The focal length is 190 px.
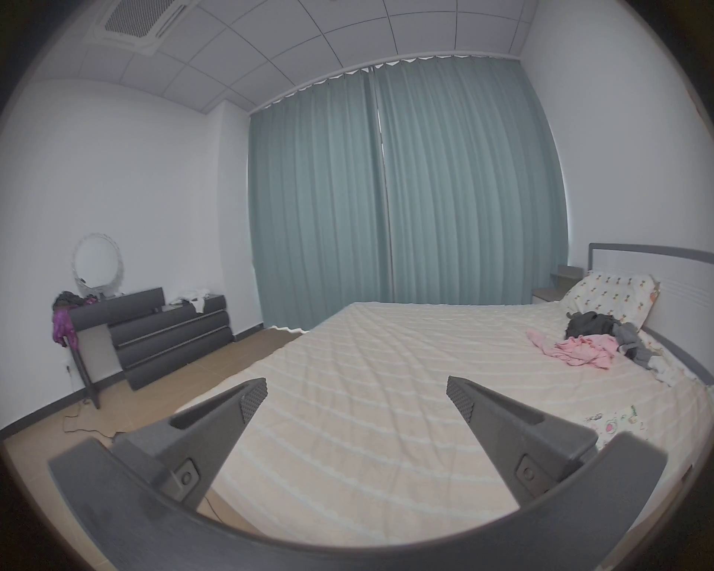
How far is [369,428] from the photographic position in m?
0.41

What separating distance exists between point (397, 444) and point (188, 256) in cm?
224.1

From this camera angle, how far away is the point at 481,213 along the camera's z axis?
1377mm

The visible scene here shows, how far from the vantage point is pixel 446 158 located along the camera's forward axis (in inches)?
54.28

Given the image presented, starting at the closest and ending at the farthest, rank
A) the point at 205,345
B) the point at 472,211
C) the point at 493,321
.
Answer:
the point at 493,321, the point at 472,211, the point at 205,345

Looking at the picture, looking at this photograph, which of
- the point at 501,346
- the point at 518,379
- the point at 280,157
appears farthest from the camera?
the point at 280,157

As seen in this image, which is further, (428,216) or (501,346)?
(428,216)

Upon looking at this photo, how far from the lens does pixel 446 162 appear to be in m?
1.38

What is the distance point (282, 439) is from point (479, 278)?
170.7 cm

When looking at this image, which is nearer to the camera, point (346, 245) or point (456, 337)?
point (456, 337)

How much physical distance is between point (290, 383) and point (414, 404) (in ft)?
1.36

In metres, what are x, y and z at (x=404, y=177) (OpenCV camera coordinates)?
(0.415, -0.950, 1.519)

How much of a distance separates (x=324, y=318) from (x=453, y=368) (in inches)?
61.07

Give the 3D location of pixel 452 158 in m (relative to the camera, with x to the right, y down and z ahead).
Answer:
(0.821, -1.096, 1.363)

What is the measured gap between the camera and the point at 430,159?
55.96 inches

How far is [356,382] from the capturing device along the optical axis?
60.5 cm

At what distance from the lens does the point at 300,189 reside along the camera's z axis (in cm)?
184.0

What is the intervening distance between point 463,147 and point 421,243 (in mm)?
962

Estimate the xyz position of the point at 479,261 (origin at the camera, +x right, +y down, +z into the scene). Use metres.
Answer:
(1.043, -0.210, 1.452)

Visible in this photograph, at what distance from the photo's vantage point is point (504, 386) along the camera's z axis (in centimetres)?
46.6

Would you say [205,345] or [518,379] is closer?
[518,379]

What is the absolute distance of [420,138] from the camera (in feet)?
4.62

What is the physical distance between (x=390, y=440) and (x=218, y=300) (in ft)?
6.82
